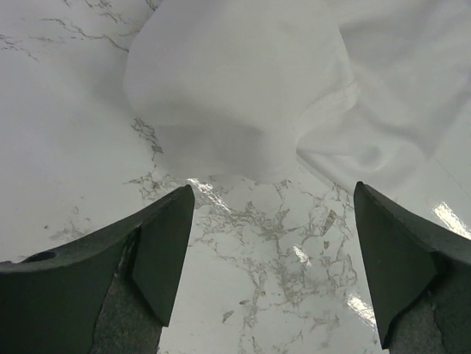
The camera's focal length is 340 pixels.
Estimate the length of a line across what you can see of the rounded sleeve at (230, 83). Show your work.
True size ≈ 15.6 cm
Edges: (155, 134), (332, 16)
Apparent size = √((332 - 155)² + (134 - 16)²) = 213 px
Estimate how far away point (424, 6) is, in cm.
28.4
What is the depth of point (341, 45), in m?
0.25
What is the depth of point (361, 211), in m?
0.14
